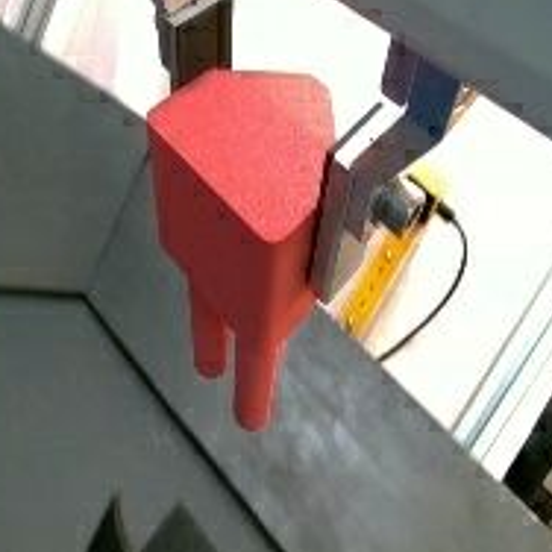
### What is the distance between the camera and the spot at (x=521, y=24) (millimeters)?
Its depth is about 65 mm.

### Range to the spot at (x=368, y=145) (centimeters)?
Roughly 10.7 cm from the viewpoint.

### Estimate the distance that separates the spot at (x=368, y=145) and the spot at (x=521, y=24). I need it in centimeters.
Best guess: 4.4 cm.

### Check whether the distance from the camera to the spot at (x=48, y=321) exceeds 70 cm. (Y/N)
N

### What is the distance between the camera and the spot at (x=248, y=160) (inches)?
It's about 5.1 in away.

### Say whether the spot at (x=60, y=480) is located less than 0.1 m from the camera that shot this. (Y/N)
N

